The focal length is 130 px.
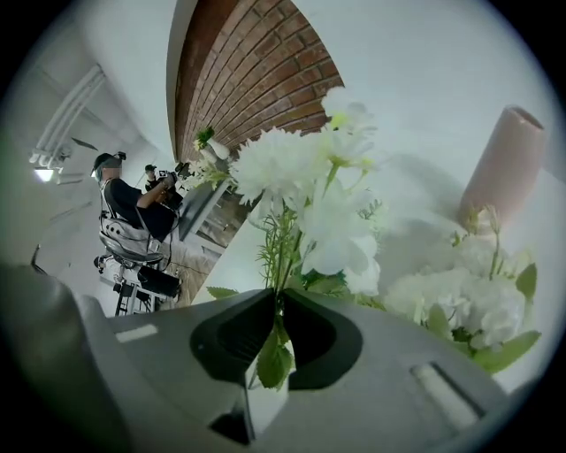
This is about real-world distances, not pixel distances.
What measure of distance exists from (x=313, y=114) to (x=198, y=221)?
33.59 inches

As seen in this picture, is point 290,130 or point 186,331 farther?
point 290,130

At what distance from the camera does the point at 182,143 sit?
1.718 meters

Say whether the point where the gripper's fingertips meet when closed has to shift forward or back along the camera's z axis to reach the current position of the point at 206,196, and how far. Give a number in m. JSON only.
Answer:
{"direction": "forward", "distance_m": 0.661}

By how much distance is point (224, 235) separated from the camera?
6.600ft

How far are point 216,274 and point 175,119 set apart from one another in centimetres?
179.8

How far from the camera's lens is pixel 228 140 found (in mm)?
999

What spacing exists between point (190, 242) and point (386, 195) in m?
0.990

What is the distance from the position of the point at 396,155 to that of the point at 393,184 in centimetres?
7.1

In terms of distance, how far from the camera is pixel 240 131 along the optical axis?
0.817 metres

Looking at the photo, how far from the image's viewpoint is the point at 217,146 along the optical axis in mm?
893

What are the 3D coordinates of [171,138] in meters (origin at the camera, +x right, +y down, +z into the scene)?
(-1.556, -1.231, 1.387)

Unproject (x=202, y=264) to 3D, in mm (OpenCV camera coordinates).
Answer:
(-1408, 736, 2158)

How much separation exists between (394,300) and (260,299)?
172mm

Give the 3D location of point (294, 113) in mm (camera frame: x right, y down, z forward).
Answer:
(64, -502, 500)

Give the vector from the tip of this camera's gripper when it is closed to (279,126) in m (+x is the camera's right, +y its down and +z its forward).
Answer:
(0.002, -0.575, 0.507)

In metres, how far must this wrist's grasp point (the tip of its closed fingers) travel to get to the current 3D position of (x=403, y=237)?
0.186

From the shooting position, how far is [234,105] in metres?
0.601

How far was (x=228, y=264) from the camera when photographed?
30.6 cm

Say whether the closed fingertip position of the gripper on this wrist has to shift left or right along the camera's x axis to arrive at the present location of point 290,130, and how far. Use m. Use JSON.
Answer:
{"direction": "right", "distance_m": 0.062}

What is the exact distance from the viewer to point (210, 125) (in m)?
0.901

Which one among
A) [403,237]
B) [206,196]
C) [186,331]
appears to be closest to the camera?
[186,331]

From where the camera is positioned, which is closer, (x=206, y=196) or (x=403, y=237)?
(x=403, y=237)

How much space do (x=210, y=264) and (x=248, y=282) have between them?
216.6 centimetres

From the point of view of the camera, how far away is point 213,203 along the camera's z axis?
79.6 cm

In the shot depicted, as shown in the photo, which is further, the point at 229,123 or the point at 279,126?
the point at 229,123

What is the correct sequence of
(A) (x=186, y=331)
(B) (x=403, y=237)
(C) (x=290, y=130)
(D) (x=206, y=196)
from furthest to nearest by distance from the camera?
(D) (x=206, y=196) → (C) (x=290, y=130) → (B) (x=403, y=237) → (A) (x=186, y=331)
